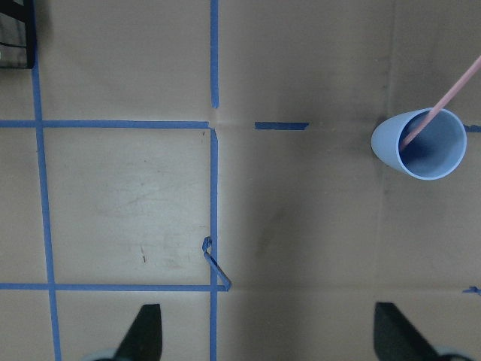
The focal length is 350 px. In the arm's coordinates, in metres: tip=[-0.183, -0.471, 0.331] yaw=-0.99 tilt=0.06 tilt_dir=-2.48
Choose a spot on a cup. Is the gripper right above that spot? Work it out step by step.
Cup: pixel (419, 145)
Going straight down, the gripper lands at: (250, 184)
Gap right in the image ≈ 0.222 m
Gap up in the image ≈ 0.054 m
Image right, in the arm's axes = (cos(yaw), sin(yaw)) = (cos(-0.99), sin(-0.99)) = (0.549, -0.836)
Image up, in the arm's axes = (-sin(yaw), cos(yaw)) = (0.836, 0.549)
Move = gap right * image right + gap up * image up = 0.222 * (0.549, -0.836) + 0.054 * (0.836, 0.549) = (0.167, -0.156) m
New position = tip + move = (-0.183, -0.471) + (0.167, -0.156) = (-0.016, -0.627) m
Length of the move = sqrt(0.167^2 + (-0.156)^2) = 0.229 m
Lined up (within 0.02 m)? 0.229 >= 0.02, so no
